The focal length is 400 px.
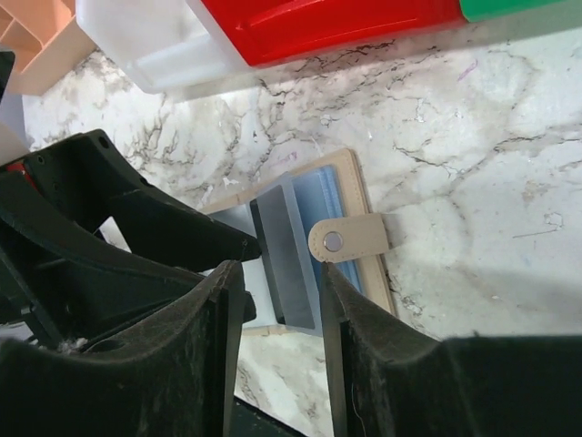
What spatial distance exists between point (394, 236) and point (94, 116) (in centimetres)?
37.9

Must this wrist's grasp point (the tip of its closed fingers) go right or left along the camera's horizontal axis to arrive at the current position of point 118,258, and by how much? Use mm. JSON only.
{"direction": "left", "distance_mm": 70}

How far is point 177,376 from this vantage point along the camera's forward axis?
0.068 meters

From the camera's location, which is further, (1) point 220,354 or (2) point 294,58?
(2) point 294,58

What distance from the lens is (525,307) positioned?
17.5 centimetres

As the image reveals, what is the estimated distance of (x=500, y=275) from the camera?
0.180 meters

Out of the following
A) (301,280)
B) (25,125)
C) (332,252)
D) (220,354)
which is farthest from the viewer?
(25,125)

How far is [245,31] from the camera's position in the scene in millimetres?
208

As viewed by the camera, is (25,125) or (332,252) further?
(25,125)

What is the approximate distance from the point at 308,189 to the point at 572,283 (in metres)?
0.139

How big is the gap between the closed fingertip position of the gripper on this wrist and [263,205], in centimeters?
11.5

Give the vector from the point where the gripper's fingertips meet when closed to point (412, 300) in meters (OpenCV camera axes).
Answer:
(0.069, 0.025, 0.062)

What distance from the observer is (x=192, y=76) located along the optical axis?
0.266 metres

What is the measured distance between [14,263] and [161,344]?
116mm

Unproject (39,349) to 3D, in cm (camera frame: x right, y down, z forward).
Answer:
(-2.4, 1.3, 3.8)

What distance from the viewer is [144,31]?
0.955 ft

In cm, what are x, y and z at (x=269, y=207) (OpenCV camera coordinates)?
(-1.4, -0.7, 25.5)

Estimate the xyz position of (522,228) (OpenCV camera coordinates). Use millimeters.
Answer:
(102, 4, 173)

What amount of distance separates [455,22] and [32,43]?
1.577 ft

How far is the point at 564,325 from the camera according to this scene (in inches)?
6.52

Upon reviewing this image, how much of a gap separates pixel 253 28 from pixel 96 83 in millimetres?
299

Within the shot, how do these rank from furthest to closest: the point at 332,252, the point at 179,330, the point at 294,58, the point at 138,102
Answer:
the point at 138,102
the point at 294,58
the point at 332,252
the point at 179,330

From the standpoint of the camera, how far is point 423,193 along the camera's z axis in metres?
0.201

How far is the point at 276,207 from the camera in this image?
0.821ft

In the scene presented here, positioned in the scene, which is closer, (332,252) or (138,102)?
(332,252)

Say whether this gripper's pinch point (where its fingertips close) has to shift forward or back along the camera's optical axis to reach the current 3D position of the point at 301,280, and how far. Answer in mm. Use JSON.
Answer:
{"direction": "forward", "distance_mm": 91}

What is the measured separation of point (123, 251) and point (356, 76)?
152mm
